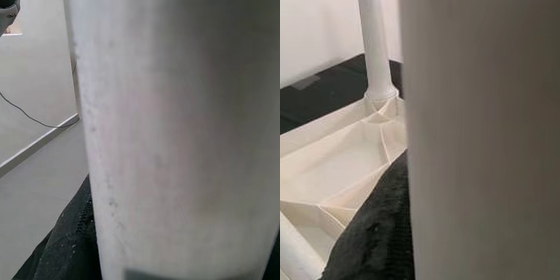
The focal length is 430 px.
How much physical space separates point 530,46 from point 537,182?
0.018 meters

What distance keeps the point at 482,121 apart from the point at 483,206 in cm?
1.3

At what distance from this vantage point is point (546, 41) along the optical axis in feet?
0.150

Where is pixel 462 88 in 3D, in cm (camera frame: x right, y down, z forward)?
(0.5, -0.7, 5.4)

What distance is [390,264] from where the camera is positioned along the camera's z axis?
0.066 meters

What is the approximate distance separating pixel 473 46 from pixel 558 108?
12 millimetres

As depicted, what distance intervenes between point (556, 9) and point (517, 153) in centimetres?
1.9

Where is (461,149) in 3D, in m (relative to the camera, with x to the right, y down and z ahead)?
(0.006, 0.001, 0.059)

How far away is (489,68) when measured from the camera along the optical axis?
50mm

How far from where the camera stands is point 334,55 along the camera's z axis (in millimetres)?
890

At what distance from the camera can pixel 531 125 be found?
51mm

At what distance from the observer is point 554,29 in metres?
0.045

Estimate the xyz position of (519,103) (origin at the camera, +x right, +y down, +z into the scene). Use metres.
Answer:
(0.012, -0.004, 0.051)

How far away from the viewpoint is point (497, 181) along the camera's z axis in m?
0.057

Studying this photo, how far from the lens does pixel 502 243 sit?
2.39 inches

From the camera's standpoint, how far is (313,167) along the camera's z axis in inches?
22.36
